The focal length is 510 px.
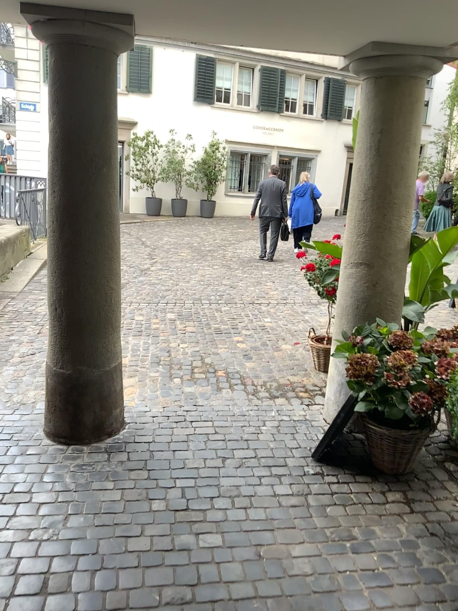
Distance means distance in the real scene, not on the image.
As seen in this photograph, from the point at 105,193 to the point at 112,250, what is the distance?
30 centimetres

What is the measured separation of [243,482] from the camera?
2.51 m

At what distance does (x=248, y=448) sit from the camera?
2.84 m

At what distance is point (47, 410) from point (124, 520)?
0.94 m

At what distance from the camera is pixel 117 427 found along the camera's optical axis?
9.48 ft

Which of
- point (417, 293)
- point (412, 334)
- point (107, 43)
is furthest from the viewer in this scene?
point (417, 293)

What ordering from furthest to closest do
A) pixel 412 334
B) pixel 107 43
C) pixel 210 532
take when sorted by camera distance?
pixel 412 334 → pixel 107 43 → pixel 210 532

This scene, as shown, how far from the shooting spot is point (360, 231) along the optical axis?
2961 mm

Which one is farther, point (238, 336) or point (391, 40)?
point (238, 336)

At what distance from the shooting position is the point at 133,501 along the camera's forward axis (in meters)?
2.31

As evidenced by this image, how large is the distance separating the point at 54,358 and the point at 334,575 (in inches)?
69.1

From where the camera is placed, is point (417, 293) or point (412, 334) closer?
point (412, 334)

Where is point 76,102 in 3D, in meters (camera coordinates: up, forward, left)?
(0.96, 2.48, 0.74)

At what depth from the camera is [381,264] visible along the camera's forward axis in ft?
9.54

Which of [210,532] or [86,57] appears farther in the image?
[86,57]

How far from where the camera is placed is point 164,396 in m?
3.50

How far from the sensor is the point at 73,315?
270 cm

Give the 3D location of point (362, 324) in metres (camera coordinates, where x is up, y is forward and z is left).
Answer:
(-0.15, 2.98, -0.79)

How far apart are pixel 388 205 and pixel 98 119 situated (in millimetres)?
1603

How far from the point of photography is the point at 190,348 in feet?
14.8

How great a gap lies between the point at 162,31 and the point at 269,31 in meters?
0.55

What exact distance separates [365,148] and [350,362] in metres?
1.22

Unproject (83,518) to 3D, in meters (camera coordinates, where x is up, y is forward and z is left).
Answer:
(-0.94, 2.18, 0.62)
